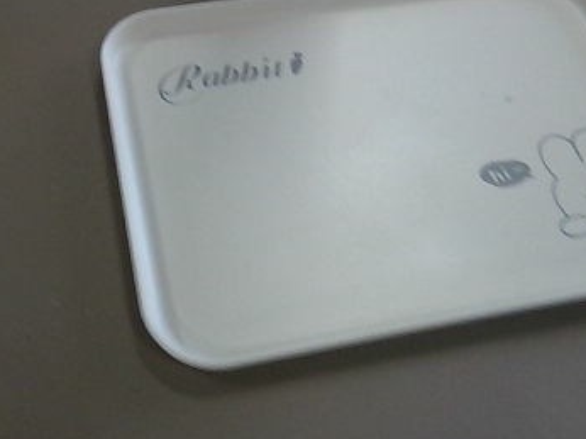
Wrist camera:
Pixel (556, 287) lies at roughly 394 millimeters from the camera.
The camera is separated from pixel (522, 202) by 420 millimeters.
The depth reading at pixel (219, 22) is 472 millimeters.
